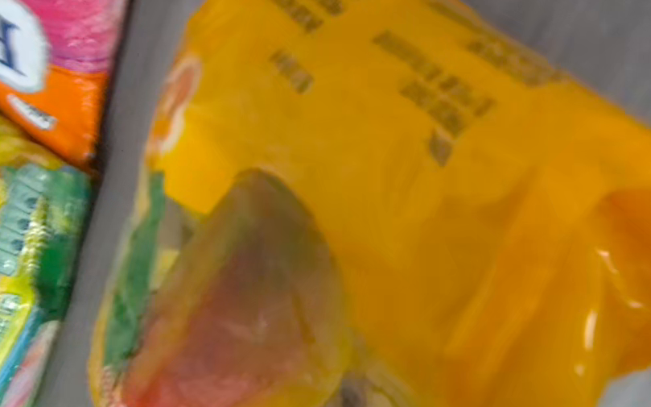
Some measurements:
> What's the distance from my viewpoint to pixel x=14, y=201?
22.6 cm
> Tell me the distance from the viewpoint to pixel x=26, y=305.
23.9 cm
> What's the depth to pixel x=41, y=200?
22.5 cm
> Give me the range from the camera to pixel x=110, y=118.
23.6 cm
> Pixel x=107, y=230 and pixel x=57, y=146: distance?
3.6 cm
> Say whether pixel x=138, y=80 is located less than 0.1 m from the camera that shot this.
no
